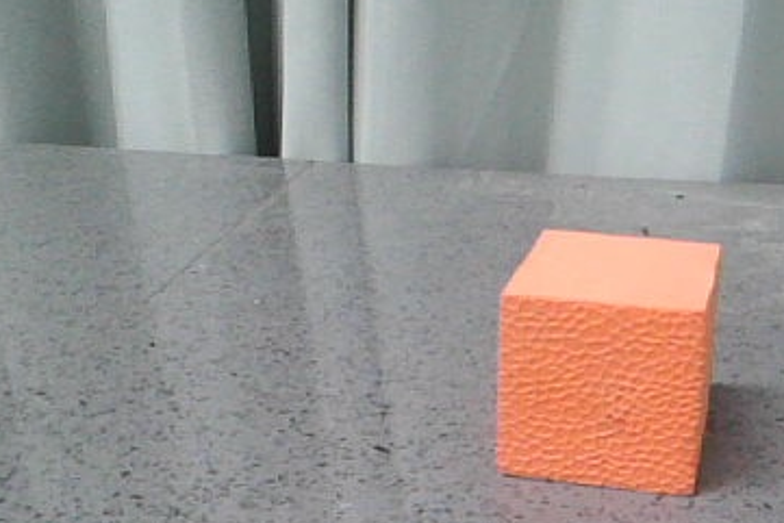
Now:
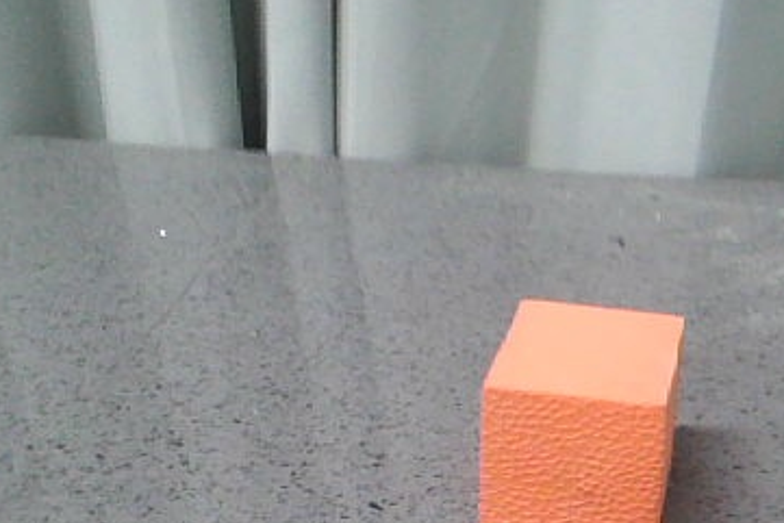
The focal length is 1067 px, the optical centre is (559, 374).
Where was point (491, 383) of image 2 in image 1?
[511, 292]
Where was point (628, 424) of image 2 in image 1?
[663, 334]
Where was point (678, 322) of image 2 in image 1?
[714, 249]
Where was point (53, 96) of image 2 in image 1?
[64, 108]
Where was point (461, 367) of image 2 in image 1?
[477, 332]
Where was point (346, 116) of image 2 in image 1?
[361, 121]
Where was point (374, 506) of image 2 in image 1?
[380, 449]
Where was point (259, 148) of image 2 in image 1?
[273, 156]
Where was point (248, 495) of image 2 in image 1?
[241, 438]
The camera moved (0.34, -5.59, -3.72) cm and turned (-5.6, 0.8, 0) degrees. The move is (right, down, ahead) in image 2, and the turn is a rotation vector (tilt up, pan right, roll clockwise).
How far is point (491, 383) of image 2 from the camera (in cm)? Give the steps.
In image 1: (511, 292)
Lens distortion: small
With the camera's turn undone = (511, 292) rotated by (5.6, -0.8, 0) degrees = (495, 186)
Disparity in y = 186 - 383 = -197 px
Pixels from centre = 186 - 374 = -188 px
Depth = (focal length × move down - pixels from centre × move ahead) / disparity = (1067 × (-5.59) - (-188) × (-3.72)) / (-197) = (-5964.53 - 699.36) / (-197) = -6663.89 / (-197) = 33.8 cm
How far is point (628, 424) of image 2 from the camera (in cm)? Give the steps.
In image 1: (663, 334)
Lens distortion: small
With the camera's turn undone = (663, 334) rotated by (5.6, -0.8, 0) degrees = (649, 229)
Disparity in y = 229 - 424 = -195 px
Pixels from centre = 229 - 374 = -145 px
Depth = (focal length × move down - pixels from centre × move ahead) / disparity = (1067 × (-5.59) - (-145) × (-3.72)) / (-195) = (-5964.53 - 539.4) / (-195) = -6503.93 / (-195) = 33.4 cm
